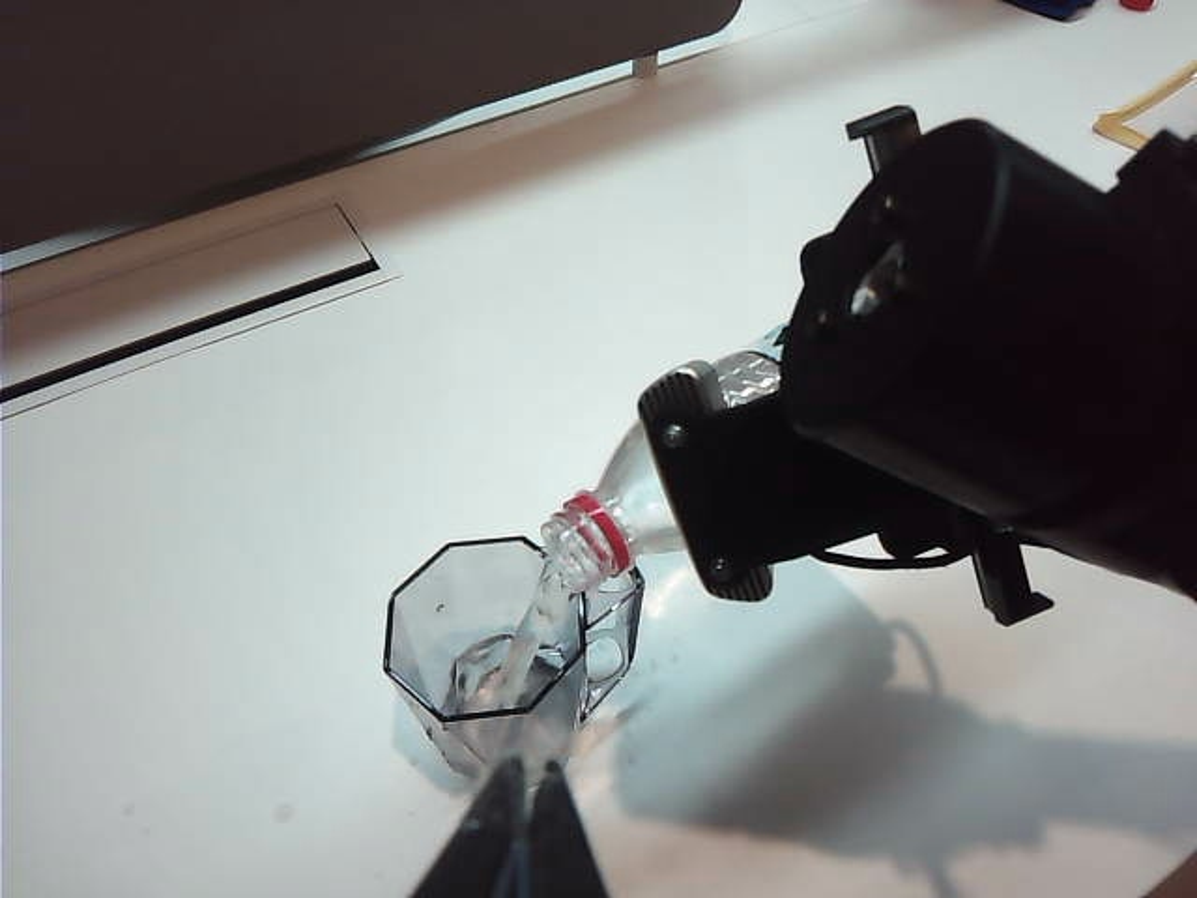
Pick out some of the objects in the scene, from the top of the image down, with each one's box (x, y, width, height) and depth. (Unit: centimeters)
black monitor: [0, 0, 739, 254]; 57.9 cm
clear glass mug: [383, 537, 260, 241]; 38.0 cm

